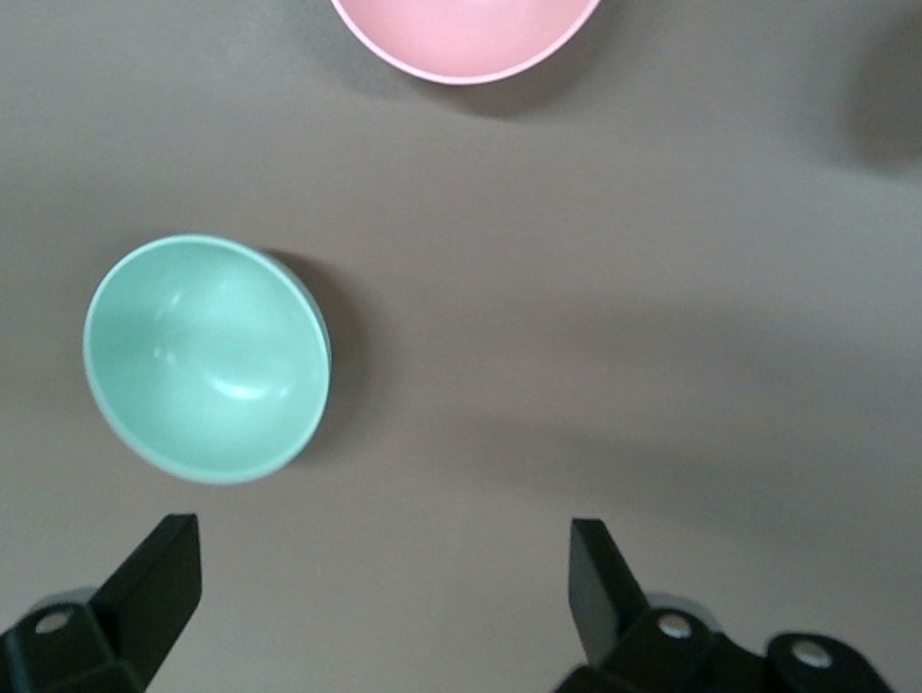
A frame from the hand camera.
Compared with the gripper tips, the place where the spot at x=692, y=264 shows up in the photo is higher.
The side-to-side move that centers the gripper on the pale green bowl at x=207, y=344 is 12.4 cm to the left.
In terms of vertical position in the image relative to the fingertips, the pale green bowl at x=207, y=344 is further up.
